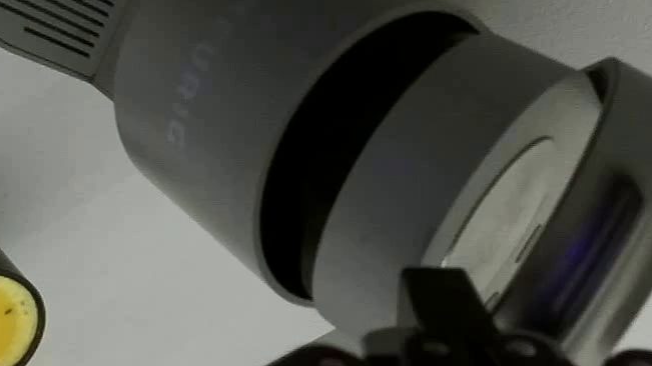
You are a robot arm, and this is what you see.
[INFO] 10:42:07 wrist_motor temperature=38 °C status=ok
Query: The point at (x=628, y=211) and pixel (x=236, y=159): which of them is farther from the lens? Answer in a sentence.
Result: Between the point at (x=628, y=211) and pixel (x=236, y=159), the more distant from the lens is pixel (x=236, y=159).
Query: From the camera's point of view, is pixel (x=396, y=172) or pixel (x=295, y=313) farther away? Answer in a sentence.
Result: Looking at pixel (x=295, y=313) and pixel (x=396, y=172), the one further back is pixel (x=295, y=313).
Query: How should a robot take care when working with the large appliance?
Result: It should move its jaws slowly and press gently so that it doesn't knock the machine or scratch its casing.
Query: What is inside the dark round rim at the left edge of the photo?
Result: A yellow area with an orange centre is inside the dark rim.
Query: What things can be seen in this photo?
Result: A grey Keurig machine, a dark-rimmed round item with a yellow face, black gripper parts, and a pale surface
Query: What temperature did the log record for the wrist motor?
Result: The log recorded a wrist motor temperature of 38 °C.
